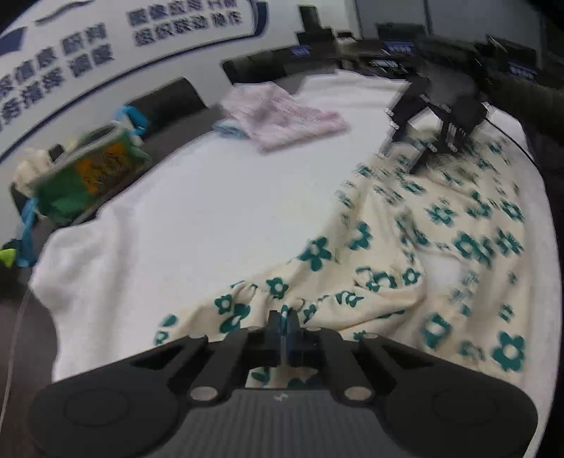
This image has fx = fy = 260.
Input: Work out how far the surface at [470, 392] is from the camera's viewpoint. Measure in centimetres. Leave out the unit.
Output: 5.0
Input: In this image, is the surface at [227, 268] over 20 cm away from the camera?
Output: Yes
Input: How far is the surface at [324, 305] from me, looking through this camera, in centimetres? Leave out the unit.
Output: 16.7
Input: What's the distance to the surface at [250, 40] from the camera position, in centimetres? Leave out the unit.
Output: 243.2
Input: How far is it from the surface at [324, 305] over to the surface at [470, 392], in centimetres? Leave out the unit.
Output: 11.9
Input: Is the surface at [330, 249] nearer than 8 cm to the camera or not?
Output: No
